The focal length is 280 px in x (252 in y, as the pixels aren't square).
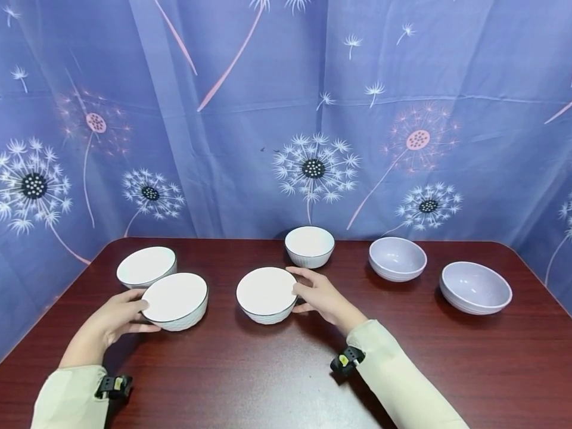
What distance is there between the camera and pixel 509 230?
64.9cm

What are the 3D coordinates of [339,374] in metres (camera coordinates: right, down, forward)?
(0.081, 0.271, 0.429)

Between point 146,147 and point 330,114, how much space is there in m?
0.37

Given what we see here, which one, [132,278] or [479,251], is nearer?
[132,278]

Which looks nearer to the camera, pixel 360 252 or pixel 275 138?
pixel 275 138

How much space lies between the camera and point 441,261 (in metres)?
0.64

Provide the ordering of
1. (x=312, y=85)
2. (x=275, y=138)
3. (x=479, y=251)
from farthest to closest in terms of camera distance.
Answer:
(x=479, y=251) → (x=275, y=138) → (x=312, y=85)

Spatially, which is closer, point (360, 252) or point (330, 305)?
point (330, 305)

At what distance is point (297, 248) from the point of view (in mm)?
619

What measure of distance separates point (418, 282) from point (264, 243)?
38.0 centimetres

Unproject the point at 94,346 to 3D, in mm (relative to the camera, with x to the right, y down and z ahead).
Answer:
(-255, 196, 388)

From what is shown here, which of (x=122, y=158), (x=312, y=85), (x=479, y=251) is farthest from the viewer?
(x=479, y=251)

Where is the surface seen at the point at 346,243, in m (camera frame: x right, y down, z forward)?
(0.153, 0.083, 0.712)

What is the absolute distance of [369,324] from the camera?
1.315 feet

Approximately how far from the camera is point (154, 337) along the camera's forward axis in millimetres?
516

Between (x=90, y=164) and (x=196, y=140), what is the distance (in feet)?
0.81

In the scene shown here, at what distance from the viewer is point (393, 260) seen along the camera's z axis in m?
0.60

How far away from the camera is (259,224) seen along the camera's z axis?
27.28 inches

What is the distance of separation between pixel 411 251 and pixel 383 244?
0.195 feet

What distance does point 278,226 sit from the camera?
69.5cm

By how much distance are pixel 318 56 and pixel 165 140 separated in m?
0.33

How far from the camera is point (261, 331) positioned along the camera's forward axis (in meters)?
0.51

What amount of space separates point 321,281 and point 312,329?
0.344ft
